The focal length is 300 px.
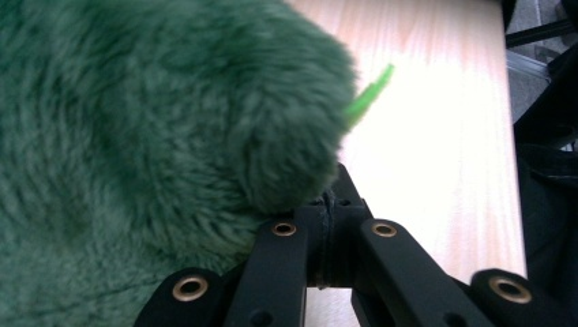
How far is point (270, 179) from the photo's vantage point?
0.076m

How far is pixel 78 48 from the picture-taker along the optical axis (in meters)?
0.074

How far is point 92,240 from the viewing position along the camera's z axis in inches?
3.28

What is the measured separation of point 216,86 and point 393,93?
4.19 inches

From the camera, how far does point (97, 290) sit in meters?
0.082

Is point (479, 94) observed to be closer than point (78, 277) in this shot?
No

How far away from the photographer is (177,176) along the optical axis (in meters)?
0.085

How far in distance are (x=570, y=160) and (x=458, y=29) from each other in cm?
20.5

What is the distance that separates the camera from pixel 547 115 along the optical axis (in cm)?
32.2

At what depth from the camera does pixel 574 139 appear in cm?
32.6

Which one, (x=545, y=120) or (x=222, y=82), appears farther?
(x=545, y=120)

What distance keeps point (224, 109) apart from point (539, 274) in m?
0.262

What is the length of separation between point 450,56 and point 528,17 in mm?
1602

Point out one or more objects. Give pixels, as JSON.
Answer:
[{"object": "fur", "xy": [137, 136]}]

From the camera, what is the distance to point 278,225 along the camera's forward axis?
7.4cm

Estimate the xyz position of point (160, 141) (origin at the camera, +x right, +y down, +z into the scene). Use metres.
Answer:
(-0.040, -0.007, 0.091)

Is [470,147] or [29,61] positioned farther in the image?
[470,147]

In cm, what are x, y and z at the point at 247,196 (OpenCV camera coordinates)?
(-1.1, 0.9, 8.0)
